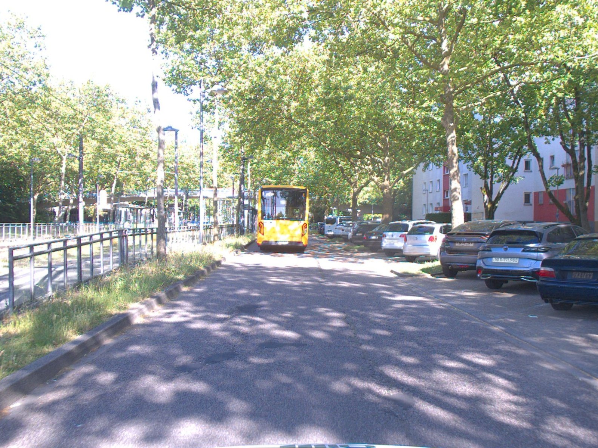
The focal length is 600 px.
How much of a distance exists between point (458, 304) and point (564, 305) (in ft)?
6.08

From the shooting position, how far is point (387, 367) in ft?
21.3

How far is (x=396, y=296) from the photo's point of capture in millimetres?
12650

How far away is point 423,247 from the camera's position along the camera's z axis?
2283 cm

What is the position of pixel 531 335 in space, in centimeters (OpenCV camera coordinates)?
(318, 146, 828)

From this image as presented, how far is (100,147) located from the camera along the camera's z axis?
51129 millimetres

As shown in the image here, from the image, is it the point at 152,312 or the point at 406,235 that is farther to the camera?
the point at 406,235

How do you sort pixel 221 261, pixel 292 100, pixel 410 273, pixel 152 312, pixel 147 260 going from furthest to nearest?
pixel 292 100 → pixel 221 261 → pixel 410 273 → pixel 147 260 → pixel 152 312

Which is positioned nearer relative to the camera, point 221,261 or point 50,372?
point 50,372

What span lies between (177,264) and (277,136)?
2647cm

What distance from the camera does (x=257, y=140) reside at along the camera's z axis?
36681 mm

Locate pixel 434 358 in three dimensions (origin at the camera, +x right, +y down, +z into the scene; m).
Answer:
(1.54, 1.47, 6.90)

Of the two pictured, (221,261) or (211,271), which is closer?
(211,271)

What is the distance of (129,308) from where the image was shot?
30.5 ft

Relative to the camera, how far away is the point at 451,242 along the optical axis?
1628 centimetres

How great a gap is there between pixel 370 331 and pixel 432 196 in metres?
71.3

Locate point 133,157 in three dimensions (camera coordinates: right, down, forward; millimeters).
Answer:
(-15393, -5931, 56188)

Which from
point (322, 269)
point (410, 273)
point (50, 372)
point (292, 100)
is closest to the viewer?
point (50, 372)

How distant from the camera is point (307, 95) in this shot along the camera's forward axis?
30.0 meters

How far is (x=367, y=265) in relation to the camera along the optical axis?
21.8 meters

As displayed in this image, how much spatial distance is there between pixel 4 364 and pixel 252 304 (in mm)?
5795

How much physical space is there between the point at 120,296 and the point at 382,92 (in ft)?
74.1

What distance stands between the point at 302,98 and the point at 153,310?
24.8 metres
